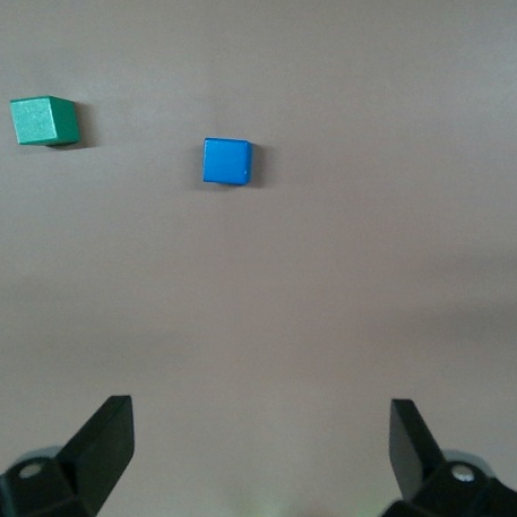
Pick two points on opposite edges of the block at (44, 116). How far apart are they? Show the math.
True size: about 5.5 cm
Opposite edges: (42, 96), (47, 145)
Apparent size = sqrt((47 - 42)^2 + (145 - 96)^2) = 49 px
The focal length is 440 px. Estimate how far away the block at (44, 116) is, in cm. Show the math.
Distance from the camera = focal length * true size / apparent size = 440 * 5.5 / 49 = 49.4 cm
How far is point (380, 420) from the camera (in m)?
0.60
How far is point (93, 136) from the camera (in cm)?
54.5
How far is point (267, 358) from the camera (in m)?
0.59
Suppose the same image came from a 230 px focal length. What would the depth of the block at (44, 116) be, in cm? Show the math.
Distance from the camera = focal length * true size / apparent size = 230 * 5.5 / 49 = 25.8 cm
